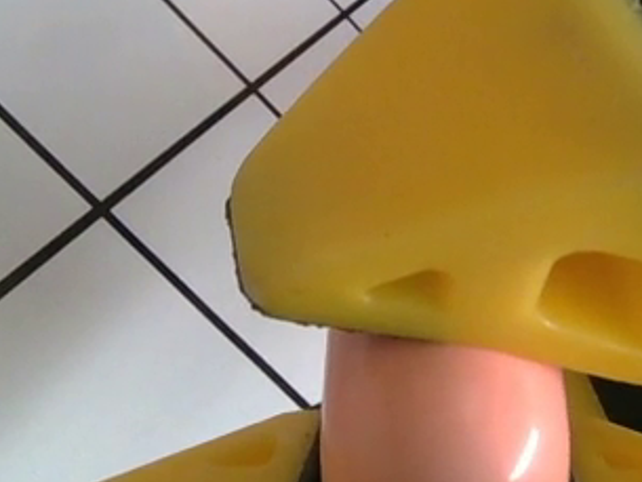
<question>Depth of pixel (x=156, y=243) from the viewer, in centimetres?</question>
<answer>27.8</answer>
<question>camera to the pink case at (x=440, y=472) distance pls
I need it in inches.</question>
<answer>2.6</answer>
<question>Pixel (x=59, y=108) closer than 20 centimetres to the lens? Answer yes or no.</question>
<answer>no</answer>
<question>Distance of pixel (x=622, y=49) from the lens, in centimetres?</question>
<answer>5.5</answer>
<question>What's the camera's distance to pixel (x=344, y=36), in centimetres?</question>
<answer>40.9</answer>
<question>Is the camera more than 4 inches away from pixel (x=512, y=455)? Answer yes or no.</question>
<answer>no</answer>
